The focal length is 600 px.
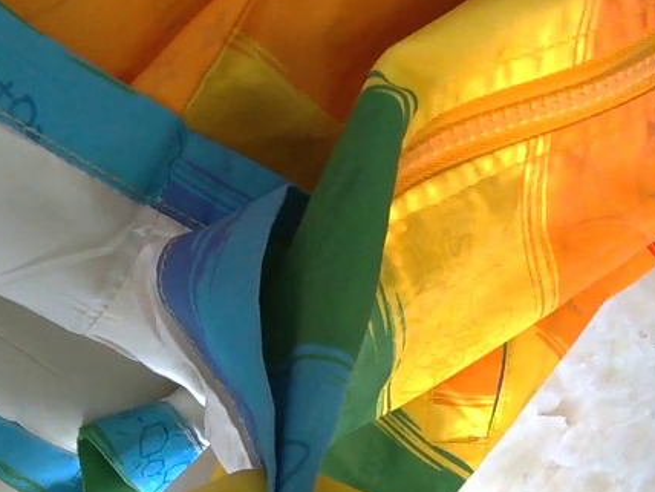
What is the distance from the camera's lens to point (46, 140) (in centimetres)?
14.3

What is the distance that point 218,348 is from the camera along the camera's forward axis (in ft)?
0.344

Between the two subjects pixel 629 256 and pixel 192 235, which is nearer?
pixel 192 235

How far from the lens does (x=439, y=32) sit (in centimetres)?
14.3

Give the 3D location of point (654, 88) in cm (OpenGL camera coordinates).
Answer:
(8.6, 4.1, -16.9)

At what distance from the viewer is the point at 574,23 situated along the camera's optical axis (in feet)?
0.509

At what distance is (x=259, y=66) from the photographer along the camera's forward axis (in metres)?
0.162

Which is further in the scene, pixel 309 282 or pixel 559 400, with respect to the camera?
pixel 559 400

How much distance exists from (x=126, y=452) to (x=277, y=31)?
0.125 meters

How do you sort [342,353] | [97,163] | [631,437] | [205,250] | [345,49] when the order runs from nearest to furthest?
[342,353] → [205,250] → [97,163] → [345,49] → [631,437]

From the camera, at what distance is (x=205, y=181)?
0.160 m

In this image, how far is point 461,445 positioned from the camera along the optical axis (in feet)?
0.696

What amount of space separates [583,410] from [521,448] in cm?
3.7

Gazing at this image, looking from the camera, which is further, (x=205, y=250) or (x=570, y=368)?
(x=570, y=368)

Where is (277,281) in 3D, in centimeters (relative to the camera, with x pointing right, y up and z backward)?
(-0.9, -0.7, -11.0)

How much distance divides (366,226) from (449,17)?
0.215ft

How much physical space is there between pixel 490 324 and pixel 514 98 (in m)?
0.064

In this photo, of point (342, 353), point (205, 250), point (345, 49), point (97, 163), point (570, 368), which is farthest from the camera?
point (570, 368)

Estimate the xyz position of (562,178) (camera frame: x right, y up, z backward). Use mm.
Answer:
(65, 18, -175)

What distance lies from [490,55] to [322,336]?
0.291 feet

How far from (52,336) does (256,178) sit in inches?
2.92

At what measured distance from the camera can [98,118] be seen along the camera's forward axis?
0.483 ft

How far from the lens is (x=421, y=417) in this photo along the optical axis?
0.205 metres
